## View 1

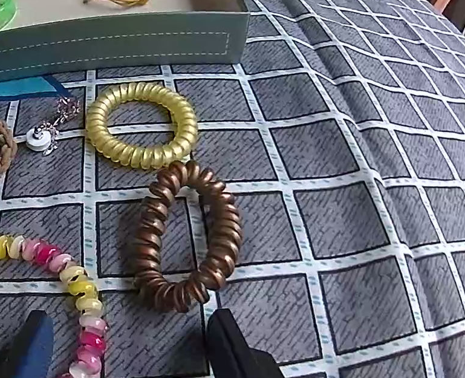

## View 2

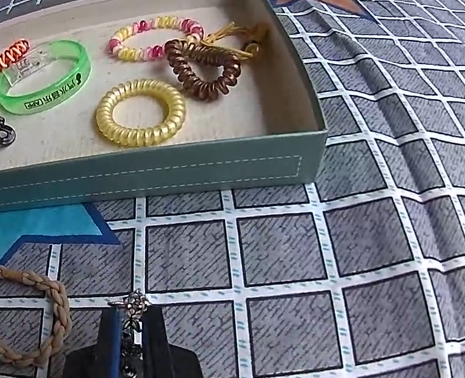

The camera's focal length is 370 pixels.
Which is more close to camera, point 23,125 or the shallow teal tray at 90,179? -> shallow teal tray at 90,179
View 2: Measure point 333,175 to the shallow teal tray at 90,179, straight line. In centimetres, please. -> 12.3
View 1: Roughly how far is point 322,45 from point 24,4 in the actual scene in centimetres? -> 22.8
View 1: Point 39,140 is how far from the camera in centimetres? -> 15.4
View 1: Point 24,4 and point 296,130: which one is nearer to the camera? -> point 296,130
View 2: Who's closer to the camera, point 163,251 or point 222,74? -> point 163,251
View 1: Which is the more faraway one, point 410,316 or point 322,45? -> point 322,45
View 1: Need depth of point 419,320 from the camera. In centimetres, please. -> 13.4
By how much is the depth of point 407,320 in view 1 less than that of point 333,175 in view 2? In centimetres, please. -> 5.7
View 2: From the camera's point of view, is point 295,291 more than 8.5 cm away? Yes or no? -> Yes.
